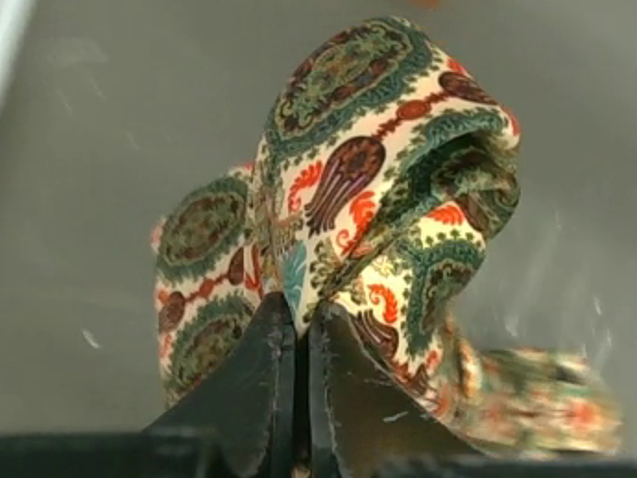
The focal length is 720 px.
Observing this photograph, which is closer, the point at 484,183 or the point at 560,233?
the point at 484,183

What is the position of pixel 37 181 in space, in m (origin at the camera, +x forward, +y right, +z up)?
(0.438, -0.173, 0.035)

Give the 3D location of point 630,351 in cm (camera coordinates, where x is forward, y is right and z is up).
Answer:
(45.1, 19.3, -7.0)

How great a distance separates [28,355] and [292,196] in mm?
333

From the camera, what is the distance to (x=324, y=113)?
14.2 cm

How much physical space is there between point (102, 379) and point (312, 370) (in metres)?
0.344

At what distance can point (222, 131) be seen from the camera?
0.456 m

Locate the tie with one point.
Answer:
[373,170]

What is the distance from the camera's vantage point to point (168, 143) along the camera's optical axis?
0.451m

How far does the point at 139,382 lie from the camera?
16.56 inches

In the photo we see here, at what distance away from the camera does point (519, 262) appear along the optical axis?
45.6cm

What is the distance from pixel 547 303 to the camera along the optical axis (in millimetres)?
452

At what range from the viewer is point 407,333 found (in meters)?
0.137

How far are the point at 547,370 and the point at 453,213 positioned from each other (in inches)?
11.62

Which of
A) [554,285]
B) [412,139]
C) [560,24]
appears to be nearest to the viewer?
[412,139]

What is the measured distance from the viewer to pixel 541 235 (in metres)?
0.461

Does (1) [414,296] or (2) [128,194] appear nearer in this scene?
(1) [414,296]

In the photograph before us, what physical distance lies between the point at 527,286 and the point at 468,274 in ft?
1.062
